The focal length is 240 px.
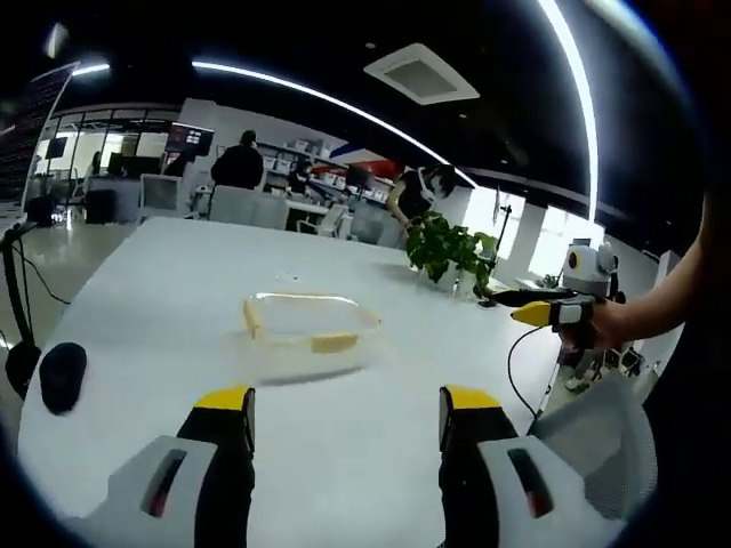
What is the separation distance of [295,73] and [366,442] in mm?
4457

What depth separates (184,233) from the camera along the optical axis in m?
0.681

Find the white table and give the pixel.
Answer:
(149,285)

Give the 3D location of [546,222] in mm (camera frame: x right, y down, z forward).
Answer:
(4484, -1303, 4390)

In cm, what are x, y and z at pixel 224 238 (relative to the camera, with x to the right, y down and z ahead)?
(-48.1, -13.8, 76.6)

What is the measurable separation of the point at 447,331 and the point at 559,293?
32.1 centimetres

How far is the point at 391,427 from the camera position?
0.245m

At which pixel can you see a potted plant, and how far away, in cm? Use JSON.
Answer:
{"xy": [449, 247], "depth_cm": 82.8}

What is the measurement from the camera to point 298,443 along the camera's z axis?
19.2 cm

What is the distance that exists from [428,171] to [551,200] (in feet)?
15.951

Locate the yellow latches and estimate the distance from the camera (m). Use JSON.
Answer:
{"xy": [334, 341], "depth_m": 0.277}

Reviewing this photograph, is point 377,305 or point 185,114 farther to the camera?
point 185,114

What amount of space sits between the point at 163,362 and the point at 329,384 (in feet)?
0.718

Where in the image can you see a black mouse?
(63, 376)

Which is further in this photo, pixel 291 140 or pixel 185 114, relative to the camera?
pixel 291 140

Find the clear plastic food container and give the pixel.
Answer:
[306, 335]

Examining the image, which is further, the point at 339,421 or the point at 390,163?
the point at 390,163

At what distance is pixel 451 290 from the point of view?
35.97 inches

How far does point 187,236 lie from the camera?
65.8cm

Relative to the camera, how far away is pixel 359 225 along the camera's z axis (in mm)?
2535

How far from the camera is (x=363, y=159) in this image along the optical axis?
5746 millimetres

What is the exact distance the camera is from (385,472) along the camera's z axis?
0.596 feet
